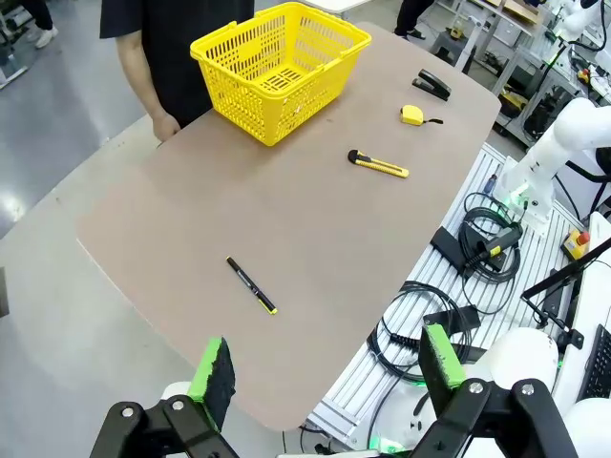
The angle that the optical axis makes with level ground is 61°.
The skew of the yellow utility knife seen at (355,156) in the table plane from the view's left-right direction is 18°.
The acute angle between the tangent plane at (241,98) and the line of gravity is 8°.
